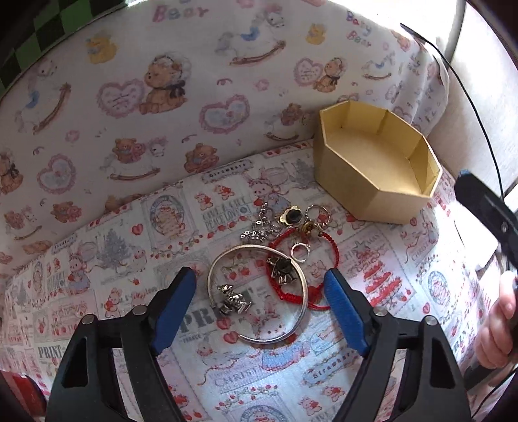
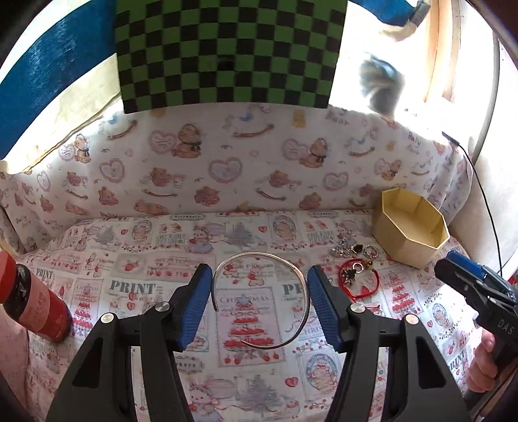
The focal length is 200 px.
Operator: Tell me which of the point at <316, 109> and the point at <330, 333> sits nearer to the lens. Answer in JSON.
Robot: {"result": "point at <330, 333>"}
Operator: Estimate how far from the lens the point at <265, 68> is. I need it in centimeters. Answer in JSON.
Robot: {"result_cm": 11.6}
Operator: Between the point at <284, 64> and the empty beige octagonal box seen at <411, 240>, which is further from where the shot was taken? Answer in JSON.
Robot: {"result": "empty beige octagonal box seen at <411, 240>"}
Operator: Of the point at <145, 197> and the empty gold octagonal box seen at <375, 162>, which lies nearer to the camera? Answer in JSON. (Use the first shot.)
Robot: {"result": "point at <145, 197>"}
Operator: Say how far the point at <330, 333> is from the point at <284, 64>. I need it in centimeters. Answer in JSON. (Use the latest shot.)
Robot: {"result_cm": 16.8}
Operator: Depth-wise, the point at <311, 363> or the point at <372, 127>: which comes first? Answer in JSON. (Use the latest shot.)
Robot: {"result": "point at <311, 363>"}
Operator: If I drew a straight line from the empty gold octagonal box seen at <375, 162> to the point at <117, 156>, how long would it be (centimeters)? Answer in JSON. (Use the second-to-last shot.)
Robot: {"result_cm": 22.4}
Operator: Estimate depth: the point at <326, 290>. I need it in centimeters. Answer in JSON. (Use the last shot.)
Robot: {"result_cm": 8.7}
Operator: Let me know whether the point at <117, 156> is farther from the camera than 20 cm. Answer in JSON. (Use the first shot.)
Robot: {"result": false}
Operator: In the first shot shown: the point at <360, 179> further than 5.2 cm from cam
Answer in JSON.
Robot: {"result": true}
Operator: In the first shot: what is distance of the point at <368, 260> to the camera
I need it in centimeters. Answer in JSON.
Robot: {"result_cm": 12.8}
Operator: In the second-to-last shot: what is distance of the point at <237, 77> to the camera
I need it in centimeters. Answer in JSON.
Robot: {"result_cm": 10.3}
